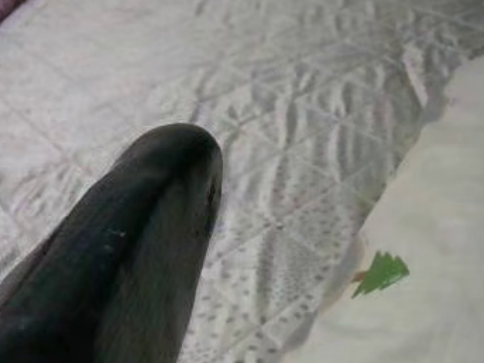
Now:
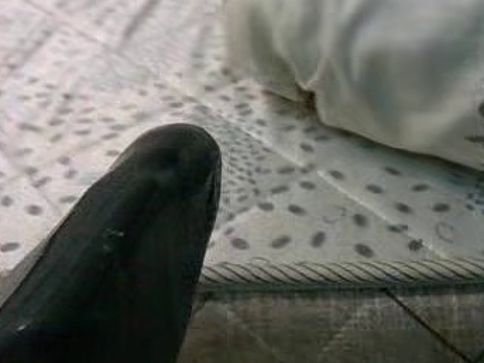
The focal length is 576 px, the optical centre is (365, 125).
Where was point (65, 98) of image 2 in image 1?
out of view
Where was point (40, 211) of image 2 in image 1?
out of view
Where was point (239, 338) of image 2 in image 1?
out of view
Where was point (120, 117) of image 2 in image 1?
out of view
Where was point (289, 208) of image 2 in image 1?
out of view
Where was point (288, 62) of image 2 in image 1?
out of view
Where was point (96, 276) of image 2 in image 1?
on the gripper
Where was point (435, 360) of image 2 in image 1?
out of view
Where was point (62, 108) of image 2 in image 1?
out of view
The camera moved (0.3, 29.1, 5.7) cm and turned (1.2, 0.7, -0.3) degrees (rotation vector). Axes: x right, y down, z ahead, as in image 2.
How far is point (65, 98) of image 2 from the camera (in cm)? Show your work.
In image 1: out of view, so can't triangulate
Estimated depth ≈ 36.1 cm
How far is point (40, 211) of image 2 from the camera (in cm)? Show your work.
In image 1: out of view, so can't triangulate
Estimated depth ≈ 27.2 cm
